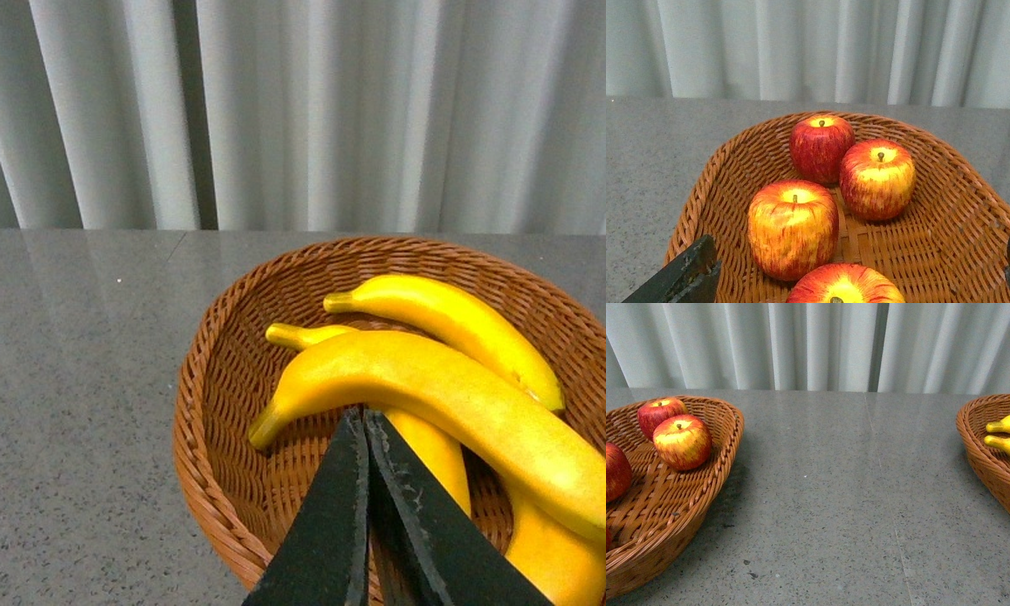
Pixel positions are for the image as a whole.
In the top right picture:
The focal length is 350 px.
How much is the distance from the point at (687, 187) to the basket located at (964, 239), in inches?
Around 11.6 inches.
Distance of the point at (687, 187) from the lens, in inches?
Around 15.8 inches.
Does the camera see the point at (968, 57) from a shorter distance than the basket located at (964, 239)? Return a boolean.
False
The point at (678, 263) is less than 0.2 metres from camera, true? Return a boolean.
True
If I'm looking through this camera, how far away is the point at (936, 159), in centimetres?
Around 34.4 centimetres.
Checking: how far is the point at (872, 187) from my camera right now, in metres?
Around 0.297 metres.
